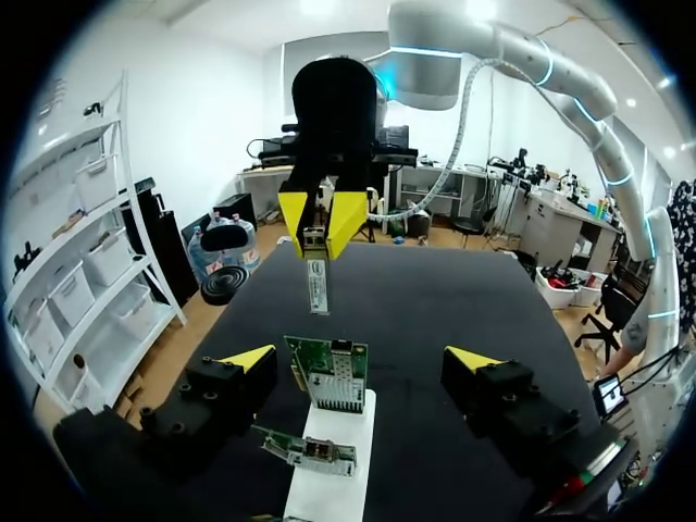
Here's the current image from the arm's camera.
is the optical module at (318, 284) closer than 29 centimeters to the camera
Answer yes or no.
yes
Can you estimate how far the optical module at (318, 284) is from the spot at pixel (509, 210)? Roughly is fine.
~260 centimeters
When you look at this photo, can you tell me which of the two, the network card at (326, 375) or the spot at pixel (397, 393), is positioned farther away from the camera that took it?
the spot at pixel (397, 393)
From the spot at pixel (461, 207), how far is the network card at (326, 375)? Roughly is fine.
~280 centimeters
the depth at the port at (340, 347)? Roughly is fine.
~16 centimeters
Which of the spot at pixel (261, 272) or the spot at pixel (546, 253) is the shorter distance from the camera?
the spot at pixel (261, 272)
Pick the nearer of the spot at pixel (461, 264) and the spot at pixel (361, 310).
the spot at pixel (361, 310)
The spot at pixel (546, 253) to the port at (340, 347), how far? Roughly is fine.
~199 centimeters
